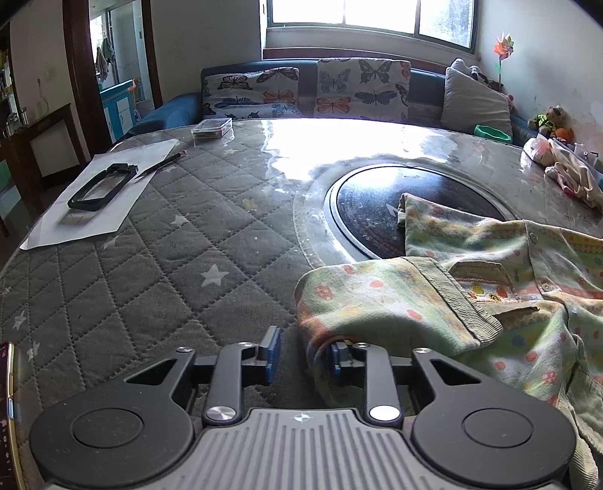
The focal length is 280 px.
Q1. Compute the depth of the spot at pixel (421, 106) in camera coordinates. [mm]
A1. 1622 mm

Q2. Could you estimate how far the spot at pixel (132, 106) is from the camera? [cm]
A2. 264.1 cm

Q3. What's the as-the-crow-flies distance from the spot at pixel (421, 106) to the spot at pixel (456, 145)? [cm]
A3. 153.2 cm

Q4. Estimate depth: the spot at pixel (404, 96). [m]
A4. 1.500 m

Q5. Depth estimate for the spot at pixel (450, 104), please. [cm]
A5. 151.1 cm

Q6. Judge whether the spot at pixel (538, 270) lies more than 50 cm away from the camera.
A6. no

